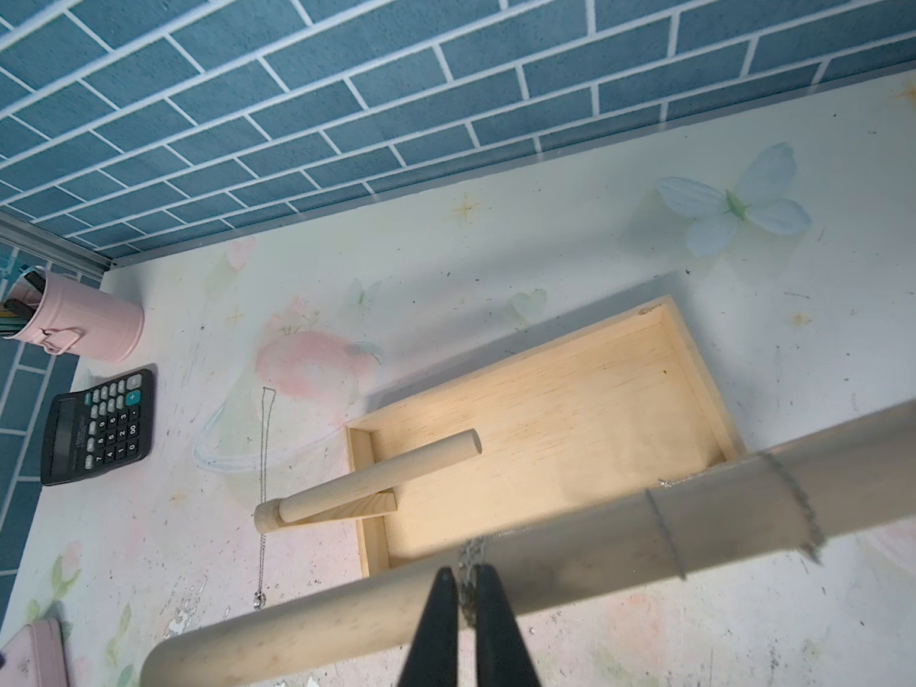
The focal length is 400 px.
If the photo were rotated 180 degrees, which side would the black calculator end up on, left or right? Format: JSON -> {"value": "right"}
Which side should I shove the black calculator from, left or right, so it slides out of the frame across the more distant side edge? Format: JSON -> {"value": "left"}
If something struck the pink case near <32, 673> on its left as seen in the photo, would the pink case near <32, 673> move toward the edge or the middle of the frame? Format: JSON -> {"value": "the middle"}
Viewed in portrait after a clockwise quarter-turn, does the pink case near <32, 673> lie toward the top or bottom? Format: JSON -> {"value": "top"}
